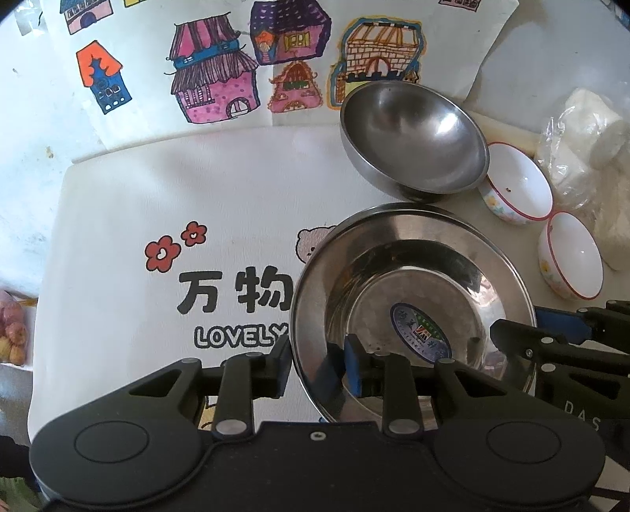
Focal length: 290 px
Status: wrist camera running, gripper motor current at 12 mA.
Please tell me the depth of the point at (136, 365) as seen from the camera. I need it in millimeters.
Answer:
178 millimetres.
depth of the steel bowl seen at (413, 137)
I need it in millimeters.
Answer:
224 millimetres.
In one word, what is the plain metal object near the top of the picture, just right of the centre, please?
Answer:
Bowl
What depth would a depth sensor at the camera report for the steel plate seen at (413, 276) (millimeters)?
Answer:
184 millimetres.
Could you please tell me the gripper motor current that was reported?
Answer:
12 mA
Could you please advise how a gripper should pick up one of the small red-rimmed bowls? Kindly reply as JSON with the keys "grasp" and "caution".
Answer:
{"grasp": "Pinch the rim with one jaw inside the bowl and one outside, then lift straight up", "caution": "Use gentle force and avoid knocking the neighbouring bowls"}
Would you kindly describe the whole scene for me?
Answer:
A black gripper reaches over a pale surface printed with cartoon houses, red flowers and lettering. Shiny metal dishes and two small white bowls with red rims sit towards the right, near some clear plastic bags.
